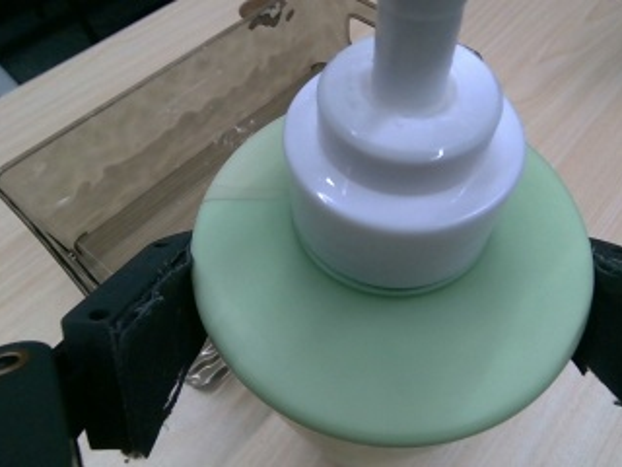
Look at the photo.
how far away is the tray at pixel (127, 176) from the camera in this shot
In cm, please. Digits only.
30.9
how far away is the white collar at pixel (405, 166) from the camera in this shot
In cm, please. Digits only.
5.8
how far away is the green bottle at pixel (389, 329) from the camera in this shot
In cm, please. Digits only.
7.4
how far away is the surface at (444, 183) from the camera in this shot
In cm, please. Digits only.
6.1
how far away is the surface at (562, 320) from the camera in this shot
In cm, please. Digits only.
7.3
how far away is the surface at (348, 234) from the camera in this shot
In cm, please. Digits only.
6.5
